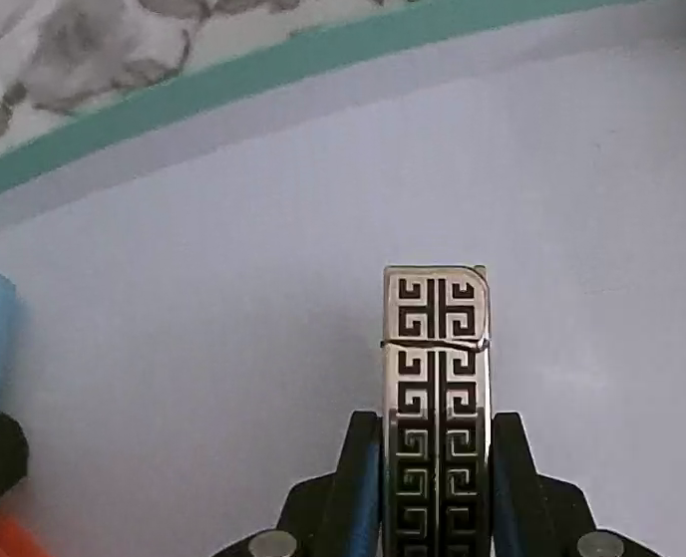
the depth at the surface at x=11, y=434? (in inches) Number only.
5.7
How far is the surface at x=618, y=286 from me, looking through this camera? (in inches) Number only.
5.3
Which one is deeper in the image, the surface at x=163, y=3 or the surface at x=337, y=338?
surface at x=163, y=3
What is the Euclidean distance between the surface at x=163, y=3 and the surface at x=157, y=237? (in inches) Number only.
4.1
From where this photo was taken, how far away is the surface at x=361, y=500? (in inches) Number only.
3.7
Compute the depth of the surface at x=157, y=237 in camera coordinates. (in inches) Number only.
6.6
